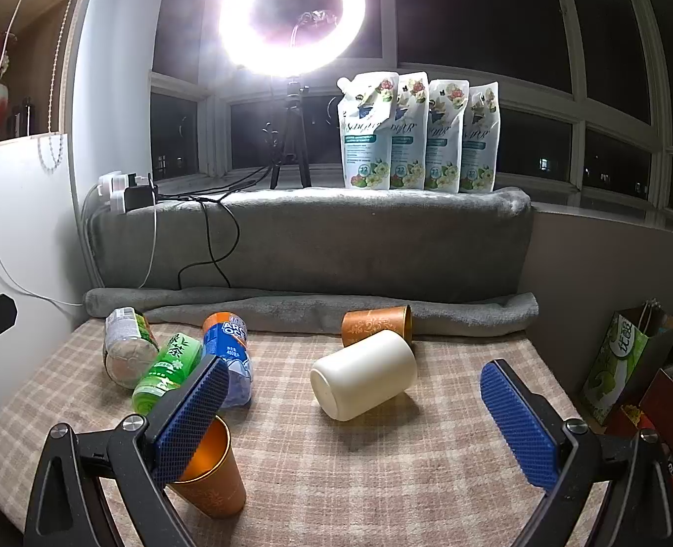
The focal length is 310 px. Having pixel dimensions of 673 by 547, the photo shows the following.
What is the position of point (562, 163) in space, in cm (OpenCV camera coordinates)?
(99.8, -49.4, 101.6)

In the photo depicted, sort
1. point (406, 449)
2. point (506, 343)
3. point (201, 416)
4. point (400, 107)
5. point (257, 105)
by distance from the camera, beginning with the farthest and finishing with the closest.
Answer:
point (257, 105) → point (400, 107) → point (506, 343) → point (406, 449) → point (201, 416)

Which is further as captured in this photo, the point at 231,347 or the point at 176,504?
the point at 231,347

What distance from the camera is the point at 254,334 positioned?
45.0 centimetres

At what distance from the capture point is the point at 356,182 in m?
0.521

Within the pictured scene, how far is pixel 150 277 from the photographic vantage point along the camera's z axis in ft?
1.630

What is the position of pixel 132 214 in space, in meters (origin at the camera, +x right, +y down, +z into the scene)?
(-0.371, -0.105, 0.457)

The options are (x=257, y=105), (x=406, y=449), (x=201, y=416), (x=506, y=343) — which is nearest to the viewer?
(x=201, y=416)

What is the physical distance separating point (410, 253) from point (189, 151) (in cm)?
102.9

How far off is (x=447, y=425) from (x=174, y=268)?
19.02 inches

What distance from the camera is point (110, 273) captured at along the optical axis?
0.505 metres

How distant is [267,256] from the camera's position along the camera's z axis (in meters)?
0.458

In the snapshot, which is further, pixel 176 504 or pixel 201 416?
pixel 176 504

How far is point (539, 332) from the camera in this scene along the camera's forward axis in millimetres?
468

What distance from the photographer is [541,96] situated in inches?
35.37

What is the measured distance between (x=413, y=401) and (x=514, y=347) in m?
0.184

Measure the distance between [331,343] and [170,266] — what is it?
31.5cm

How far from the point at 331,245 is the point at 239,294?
0.168m

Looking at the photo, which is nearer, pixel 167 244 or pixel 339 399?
pixel 339 399

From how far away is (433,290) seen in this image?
0.457m

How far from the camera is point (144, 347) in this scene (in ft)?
1.032

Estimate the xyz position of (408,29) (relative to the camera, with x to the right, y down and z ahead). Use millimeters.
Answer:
(266, -952, 883)

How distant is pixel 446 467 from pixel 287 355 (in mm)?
252
